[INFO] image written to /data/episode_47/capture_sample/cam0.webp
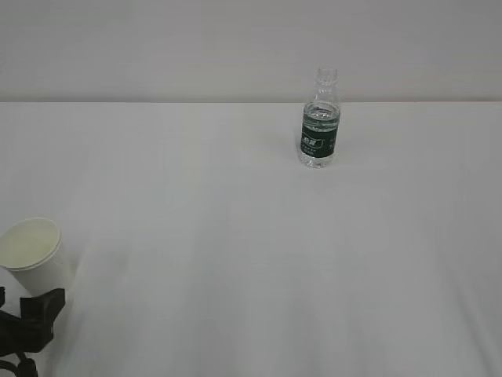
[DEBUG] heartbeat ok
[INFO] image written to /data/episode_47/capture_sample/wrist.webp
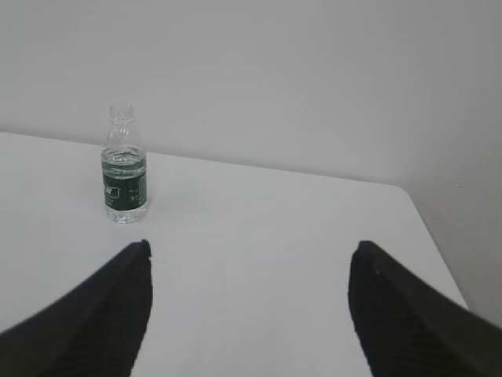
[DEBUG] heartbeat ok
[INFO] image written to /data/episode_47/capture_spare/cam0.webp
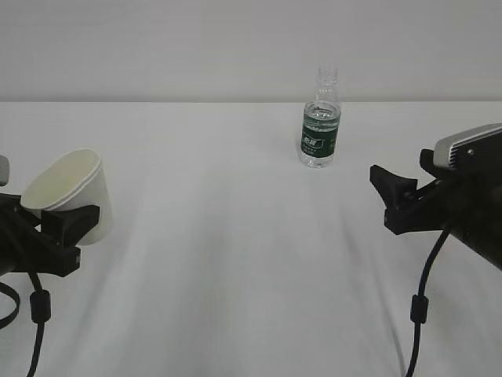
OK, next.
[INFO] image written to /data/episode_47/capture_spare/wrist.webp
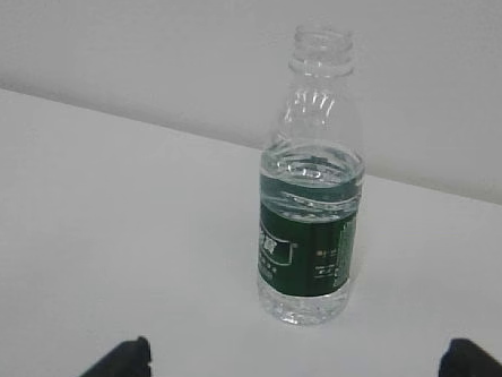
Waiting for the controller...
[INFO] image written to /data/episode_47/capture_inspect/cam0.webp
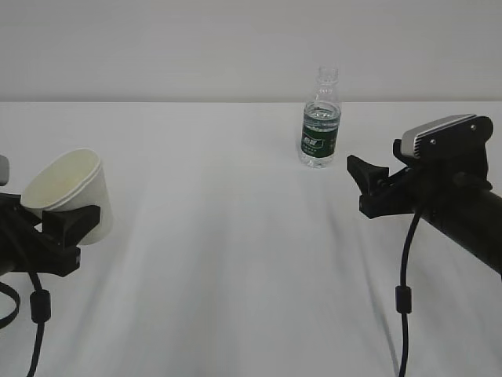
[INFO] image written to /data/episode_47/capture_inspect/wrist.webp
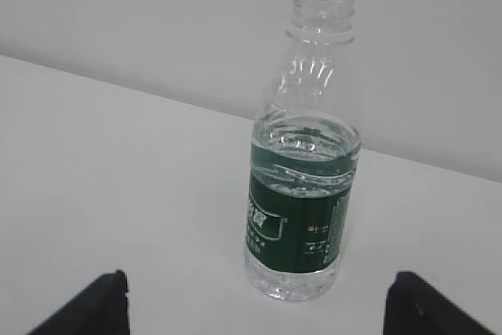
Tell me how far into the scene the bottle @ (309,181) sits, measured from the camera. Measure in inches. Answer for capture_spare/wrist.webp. 11.8 in
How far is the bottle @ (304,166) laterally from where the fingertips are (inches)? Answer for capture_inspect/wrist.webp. Right 1.1 in
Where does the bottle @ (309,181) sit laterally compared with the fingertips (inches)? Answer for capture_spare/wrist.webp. Right 0.5 in
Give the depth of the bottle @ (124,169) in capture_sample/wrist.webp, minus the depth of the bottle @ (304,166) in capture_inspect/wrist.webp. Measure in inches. 10.5 in
